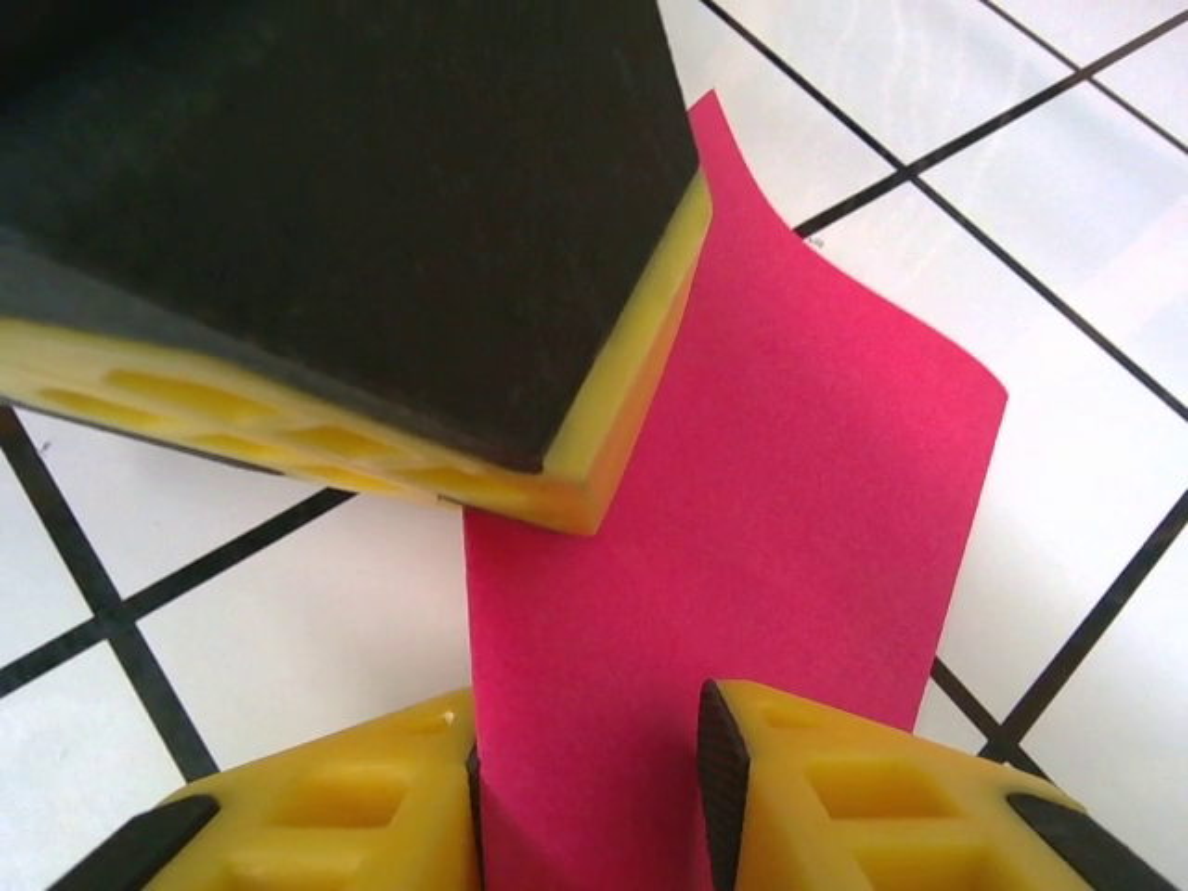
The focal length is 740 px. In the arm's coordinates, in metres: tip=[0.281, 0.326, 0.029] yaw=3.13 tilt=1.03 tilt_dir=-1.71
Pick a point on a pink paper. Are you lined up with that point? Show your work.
Pink paper: at (776, 546)
Going straight down, the gripper lands at: (605, 728)
Gap right in the image ≈ 0.031 m
Gap up in the image ≈ 0.031 m
Image right, in the arm's axes = (cos(yaw), sin(yaw)) = (cos(3.13), sin(3.13)) = (-1.000, 0.012)
Image up, in the arm's axes = (-sin(yaw), cos(yaw)) = (-0.012, -1.000)
Move = gap right · image right + gap up · image up = 0.031 · (-1.000, 0.012) + 0.031 · (-0.012, -1.000) = (-0.031, -0.031) m
Goal = tip + move = (0.281, 0.326) + (-0.031, -0.031) = (0.250, 0.295) m
Length of the move = √((-0.031)² + (-0.031)²) = 0.044 m
Lined up (within 0.02 m)? 0.044 ≥ 0.02, so no
